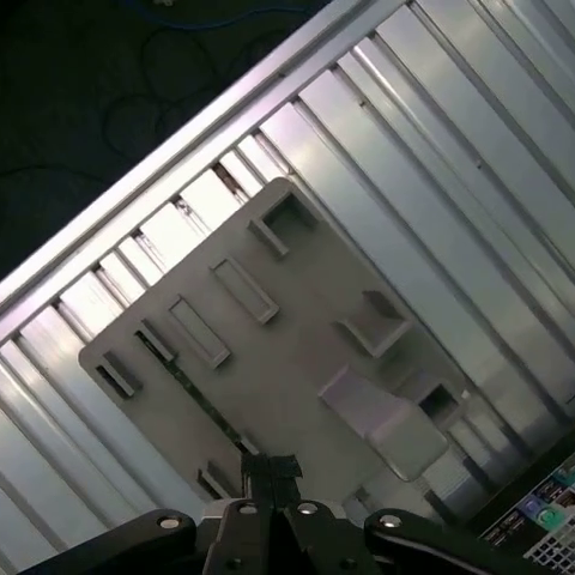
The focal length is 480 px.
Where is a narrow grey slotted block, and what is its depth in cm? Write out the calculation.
Position in the image: (391, 424)
Edge pixels: (363, 439), (404, 399)
Size in the image = √((404 − 363)² + (439 − 399)²) = 57 px
Actual size ≈ 2.7 cm
Distance from the camera = focal length × actual size ÷ size in the image = 480 × 2.7 ÷ 57 = 22.7 cm
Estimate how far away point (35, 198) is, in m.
1.161
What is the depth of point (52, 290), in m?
0.356
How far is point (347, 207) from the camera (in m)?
0.362
